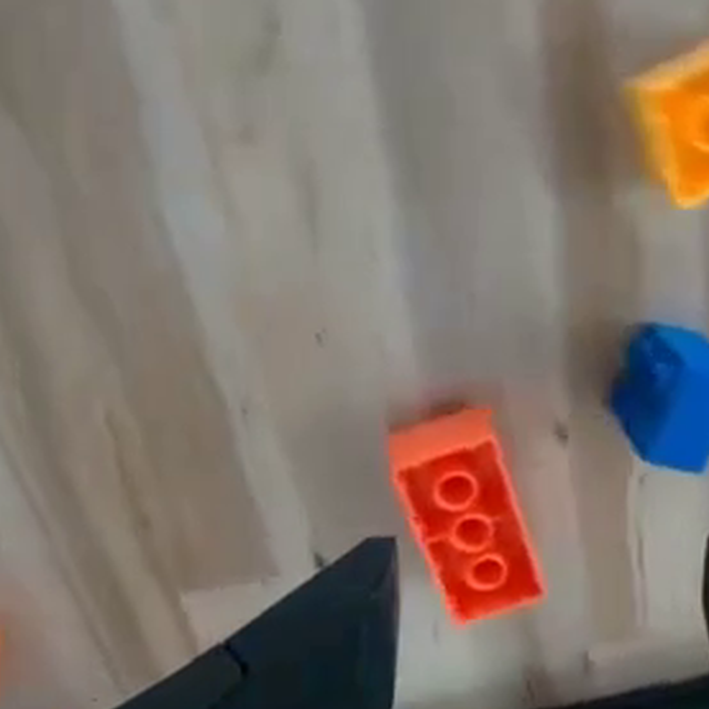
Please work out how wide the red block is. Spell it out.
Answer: Three centimetres
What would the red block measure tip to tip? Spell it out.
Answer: Seven centimetres
